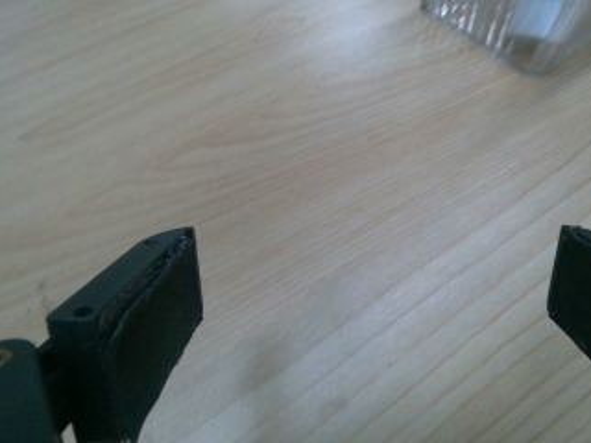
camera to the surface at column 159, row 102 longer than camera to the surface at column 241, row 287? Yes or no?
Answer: Yes.
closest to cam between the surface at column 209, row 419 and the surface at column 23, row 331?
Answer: The surface at column 209, row 419.
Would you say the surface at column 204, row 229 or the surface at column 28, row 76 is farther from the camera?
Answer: The surface at column 28, row 76.
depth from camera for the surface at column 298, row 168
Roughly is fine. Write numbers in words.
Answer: Eighteen centimetres.
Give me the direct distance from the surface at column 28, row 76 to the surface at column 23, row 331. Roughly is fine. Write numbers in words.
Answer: Fourteen centimetres.
